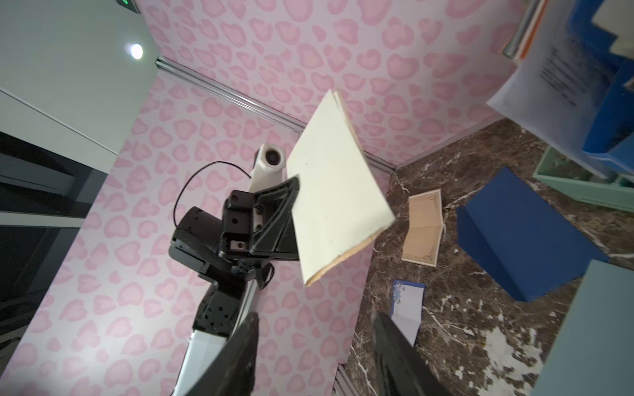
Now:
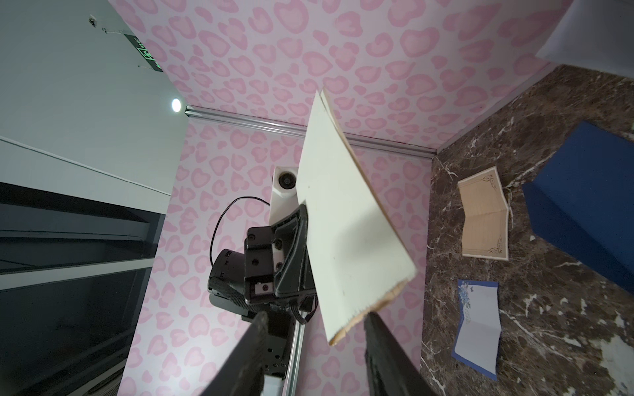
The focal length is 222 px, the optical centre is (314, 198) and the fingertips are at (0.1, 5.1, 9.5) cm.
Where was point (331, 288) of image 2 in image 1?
[317, 239]
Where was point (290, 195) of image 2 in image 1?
[272, 171]
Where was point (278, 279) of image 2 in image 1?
[257, 238]
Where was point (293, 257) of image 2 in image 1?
[277, 220]
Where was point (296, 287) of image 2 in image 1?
[270, 248]
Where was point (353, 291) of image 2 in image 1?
[341, 238]
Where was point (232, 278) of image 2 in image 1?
[200, 234]
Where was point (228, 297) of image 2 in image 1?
[194, 249]
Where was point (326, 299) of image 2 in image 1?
[307, 248]
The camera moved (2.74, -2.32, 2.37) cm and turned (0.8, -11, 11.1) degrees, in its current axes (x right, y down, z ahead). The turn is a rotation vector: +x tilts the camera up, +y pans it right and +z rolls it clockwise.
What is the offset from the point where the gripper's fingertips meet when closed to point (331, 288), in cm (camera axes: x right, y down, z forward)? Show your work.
In image 1: (317, 239)
Lens distortion: small
With the camera's turn undone = (317, 239) rotated by (-0.8, 11, -11.1) degrees = (369, 238)
Disparity in y = 238 - 288 = -50 px
Pixels from centre = 238 - 198 = 40 px
Depth = (focal length * move down - pixels from centre * move ahead) / disparity = (222 * (-2.32) - 40 * 2.37) / (-50) = (-515.04 - 94.8) / (-50) = -609.84 / (-50) = 12.2 cm
Right of the camera ~ 0.9 cm
Down from the camera ~ 4.6 cm
Offset = (right, down, depth) - fingertips = (0.9, 4.6, 12.2) - (0.1, 5.1, 9.5) = (0.8, -0.5, 2.7) cm
Would the fingertips close on that exact spot? no
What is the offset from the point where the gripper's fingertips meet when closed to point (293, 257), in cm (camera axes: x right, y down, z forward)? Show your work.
In image 1: (277, 220)
Lens distortion: small
With the camera's turn undone = (277, 220) rotated by (-0.8, 11, -11.1) degrees = (325, 225)
Disparity in x = 325 - 293 = 32 px
Pixels from centre = 325 - 314 = 11 px
Depth = (focal length * move right - pixels from centre * move ahead) / disparity = (222 * 2.74 - 11 * 2.37) / 32 = (608.28 - 26.07) / 32 = 582.21 / 32 = 18.2 cm
Right of the camera ~ -1.7 cm
Down from the camera ~ 4.5 cm
Offset = (right, down, depth) - fingertips = (-1.7, 4.5, 18.2) - (0.1, 5.1, 9.5) = (-1.8, -0.6, 8.7) cm
Would the fingertips close on that exact spot? no
